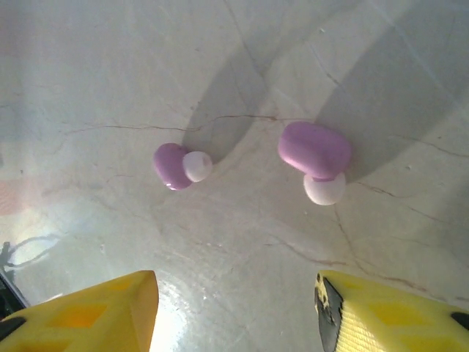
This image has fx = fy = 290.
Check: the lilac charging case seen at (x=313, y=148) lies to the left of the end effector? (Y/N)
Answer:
N
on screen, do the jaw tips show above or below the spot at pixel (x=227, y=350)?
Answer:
above
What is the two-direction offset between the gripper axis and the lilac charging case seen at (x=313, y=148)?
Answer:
right by 0.9 in and up by 1.7 in
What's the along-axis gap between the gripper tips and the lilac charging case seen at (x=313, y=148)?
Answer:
about 0.5 in
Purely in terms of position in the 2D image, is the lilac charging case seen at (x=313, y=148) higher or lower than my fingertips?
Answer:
higher
